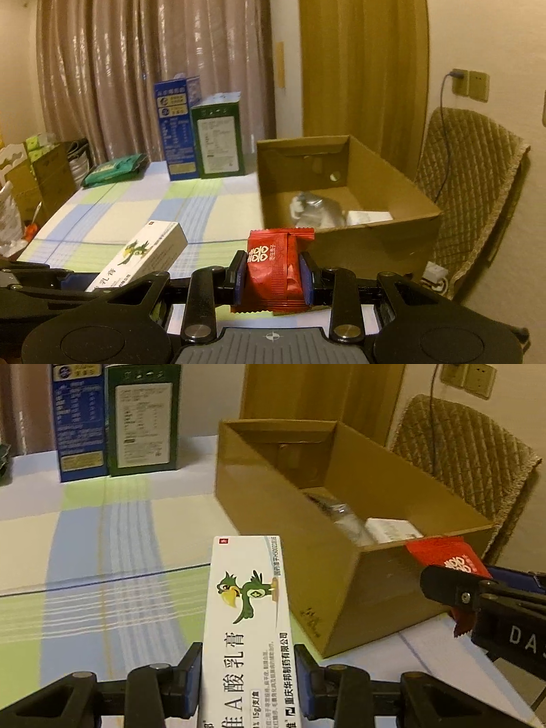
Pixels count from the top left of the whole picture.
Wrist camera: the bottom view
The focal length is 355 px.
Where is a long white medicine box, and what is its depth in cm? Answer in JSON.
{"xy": [248, 622], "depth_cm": 15.1}
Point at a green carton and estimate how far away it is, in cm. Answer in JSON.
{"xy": [143, 415], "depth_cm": 53.7}
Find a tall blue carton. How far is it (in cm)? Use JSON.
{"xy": [77, 405], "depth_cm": 48.4}
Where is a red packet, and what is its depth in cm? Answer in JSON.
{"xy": [447, 558], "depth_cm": 17.6}
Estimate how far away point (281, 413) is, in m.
0.825
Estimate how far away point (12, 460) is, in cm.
61.6
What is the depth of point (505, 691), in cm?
30.2
